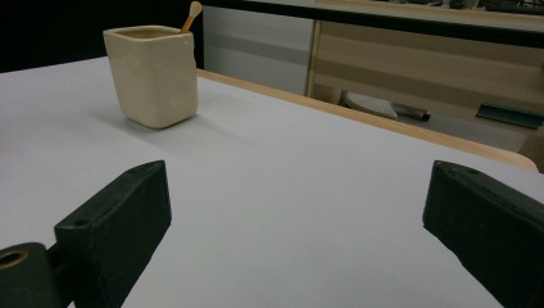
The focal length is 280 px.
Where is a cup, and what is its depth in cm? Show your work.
Location: (154, 72)
Edges: (115, 80), (195, 72)
Span in the image = √((195 − 115)² + (80 − 72)²) = 80 px
Actual span ≈ 9.4 cm
Depth = focal length × actual span / span in the image = 280 × 9.4 / 80 = 32.9 cm
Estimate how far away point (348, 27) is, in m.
1.322
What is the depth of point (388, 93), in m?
1.363
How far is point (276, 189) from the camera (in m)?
0.262
